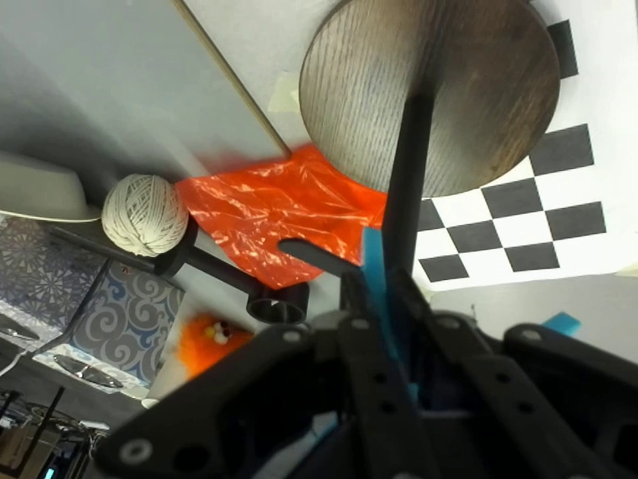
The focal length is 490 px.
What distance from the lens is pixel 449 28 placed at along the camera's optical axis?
292mm

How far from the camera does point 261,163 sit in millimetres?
427

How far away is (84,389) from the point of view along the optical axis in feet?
13.107

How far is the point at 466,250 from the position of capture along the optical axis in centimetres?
46.7

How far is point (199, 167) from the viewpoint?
451 mm

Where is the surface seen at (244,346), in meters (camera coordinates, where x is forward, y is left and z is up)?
(0.115, 0.018, -0.026)

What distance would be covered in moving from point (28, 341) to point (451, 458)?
1.908ft

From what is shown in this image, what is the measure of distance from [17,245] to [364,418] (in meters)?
0.517

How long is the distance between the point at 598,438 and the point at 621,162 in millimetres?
314

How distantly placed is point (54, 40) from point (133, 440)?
0.383 meters

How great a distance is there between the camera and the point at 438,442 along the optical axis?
91 mm

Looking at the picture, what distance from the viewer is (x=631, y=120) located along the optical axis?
33.6 cm

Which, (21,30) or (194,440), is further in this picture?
(21,30)

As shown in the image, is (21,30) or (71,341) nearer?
(21,30)

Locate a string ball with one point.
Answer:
[145, 214]

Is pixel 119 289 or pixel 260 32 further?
pixel 119 289

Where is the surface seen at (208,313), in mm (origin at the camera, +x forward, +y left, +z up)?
(674, 156, -103)

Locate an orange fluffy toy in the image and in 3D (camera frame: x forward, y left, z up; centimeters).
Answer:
[211,342], at (66.1, 14.9, -14.2)

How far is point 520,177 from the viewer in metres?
0.389
